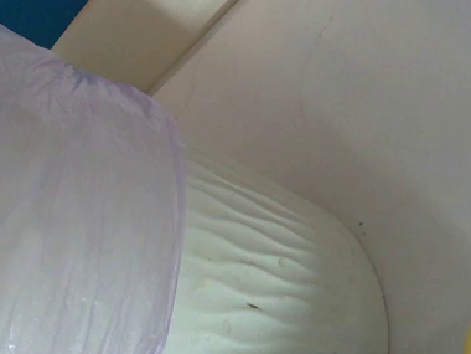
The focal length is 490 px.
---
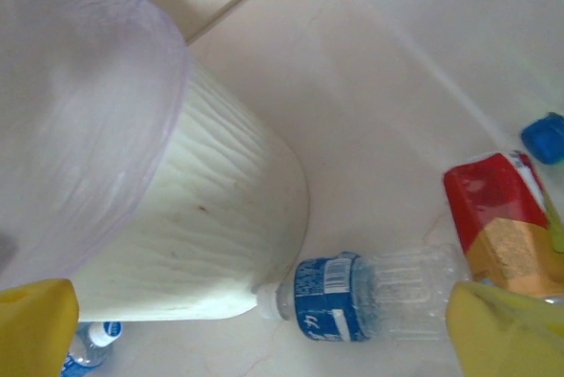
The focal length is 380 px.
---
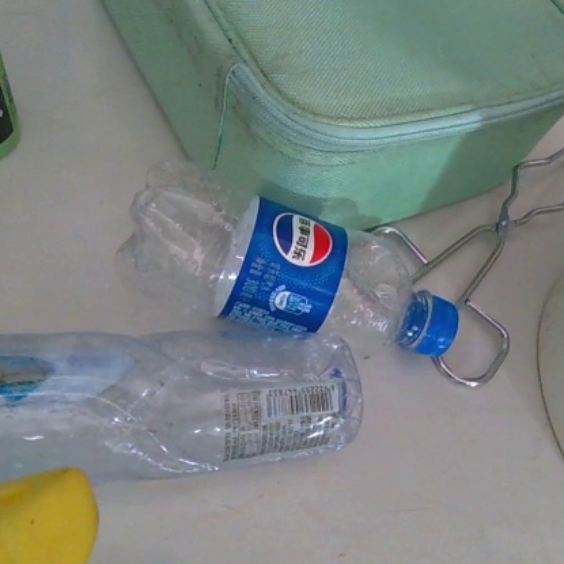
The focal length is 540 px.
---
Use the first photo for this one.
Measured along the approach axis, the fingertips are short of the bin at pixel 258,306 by 10.4 cm.
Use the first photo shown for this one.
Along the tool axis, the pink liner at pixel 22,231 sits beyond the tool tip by 4.8 cm.
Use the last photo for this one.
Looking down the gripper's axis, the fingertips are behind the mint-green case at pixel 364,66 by 18.6 cm.
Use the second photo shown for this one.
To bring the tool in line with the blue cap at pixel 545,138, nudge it right.
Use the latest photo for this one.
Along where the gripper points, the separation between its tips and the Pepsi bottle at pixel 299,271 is 13.2 cm.
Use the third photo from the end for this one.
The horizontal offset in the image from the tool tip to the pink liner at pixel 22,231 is 5.9 cm left.
